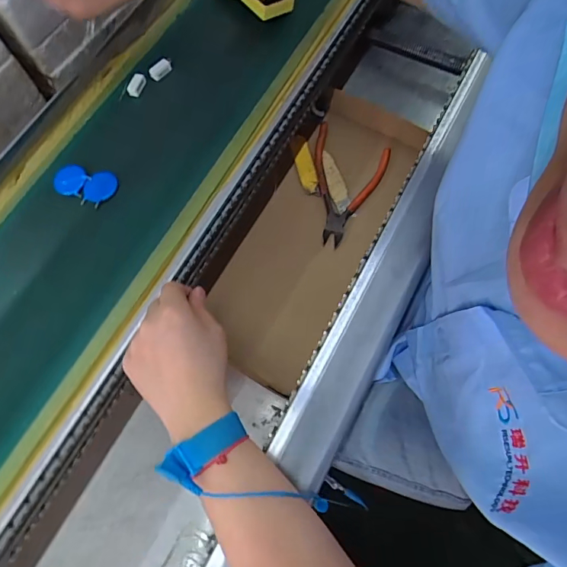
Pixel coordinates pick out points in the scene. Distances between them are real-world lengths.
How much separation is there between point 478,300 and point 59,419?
327 millimetres

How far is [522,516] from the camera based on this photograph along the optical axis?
0.773 ft

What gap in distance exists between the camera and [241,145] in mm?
425

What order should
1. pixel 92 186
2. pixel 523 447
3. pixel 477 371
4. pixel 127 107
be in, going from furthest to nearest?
pixel 127 107, pixel 92 186, pixel 477 371, pixel 523 447

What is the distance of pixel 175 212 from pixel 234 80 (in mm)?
181

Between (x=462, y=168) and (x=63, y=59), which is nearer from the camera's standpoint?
(x=462, y=168)

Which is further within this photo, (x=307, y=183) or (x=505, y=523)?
(x=307, y=183)

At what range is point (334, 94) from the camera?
55.8 cm

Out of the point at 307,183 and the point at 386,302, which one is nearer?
the point at 386,302

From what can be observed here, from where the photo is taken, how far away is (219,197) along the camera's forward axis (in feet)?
1.356

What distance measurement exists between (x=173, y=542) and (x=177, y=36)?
515mm

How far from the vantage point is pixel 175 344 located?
0.314 m

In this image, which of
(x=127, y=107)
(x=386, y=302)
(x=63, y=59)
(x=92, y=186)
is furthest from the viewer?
(x=63, y=59)

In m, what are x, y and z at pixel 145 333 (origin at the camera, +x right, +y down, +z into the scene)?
(-0.104, 0.038, 0.323)

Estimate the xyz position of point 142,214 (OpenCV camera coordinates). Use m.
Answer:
(-0.146, -0.071, 0.445)

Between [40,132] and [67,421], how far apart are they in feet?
0.956

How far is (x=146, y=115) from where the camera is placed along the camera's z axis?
1.550 feet

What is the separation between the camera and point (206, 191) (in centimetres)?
40.5

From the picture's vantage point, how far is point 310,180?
53.4 centimetres

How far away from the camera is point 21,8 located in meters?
0.456

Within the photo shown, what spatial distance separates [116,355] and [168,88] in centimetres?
30.1

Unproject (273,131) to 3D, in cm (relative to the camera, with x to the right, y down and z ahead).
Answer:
(-1.0, -15.7, 44.5)

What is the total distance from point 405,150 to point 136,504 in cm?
51.6
